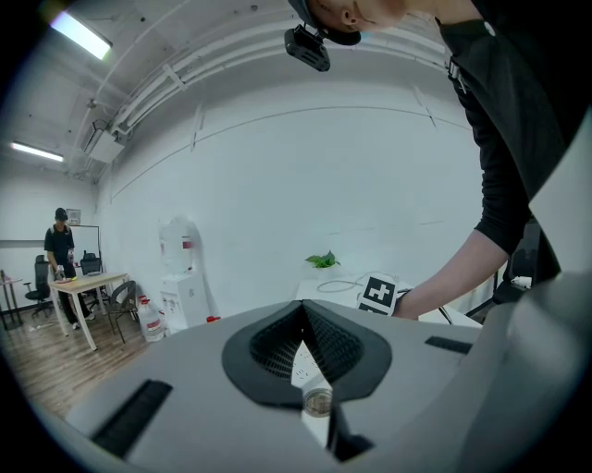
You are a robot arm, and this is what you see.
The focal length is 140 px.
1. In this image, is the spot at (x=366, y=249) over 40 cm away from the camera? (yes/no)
yes
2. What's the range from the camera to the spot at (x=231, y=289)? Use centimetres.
103.6
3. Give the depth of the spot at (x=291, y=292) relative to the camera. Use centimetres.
98.4
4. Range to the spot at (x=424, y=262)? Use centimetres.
88.6
